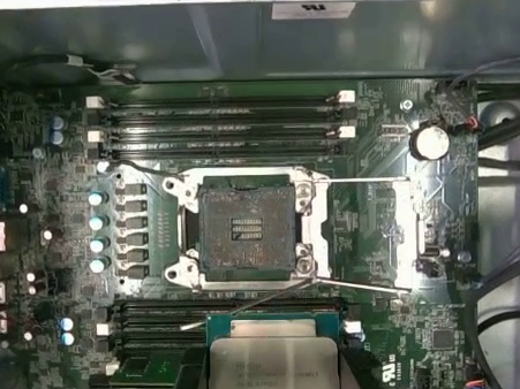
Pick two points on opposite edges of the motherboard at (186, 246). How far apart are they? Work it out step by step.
Real size ≈ 28.4 cm
Edge pixels: (8, 246), (475, 246)
Size in pixels = 475 − 8 = 467 px
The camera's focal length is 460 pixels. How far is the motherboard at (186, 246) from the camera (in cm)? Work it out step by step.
Depth = focal length × real size / size in pixels = 460 × 28.4 / 467 = 28.0 cm
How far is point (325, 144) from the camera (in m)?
0.280
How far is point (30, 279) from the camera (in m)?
0.275
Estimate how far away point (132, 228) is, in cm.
28.0
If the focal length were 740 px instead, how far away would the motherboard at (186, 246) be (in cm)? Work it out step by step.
Depth = focal length × real size / size in pixels = 740 × 28.4 / 467 = 45.0 cm
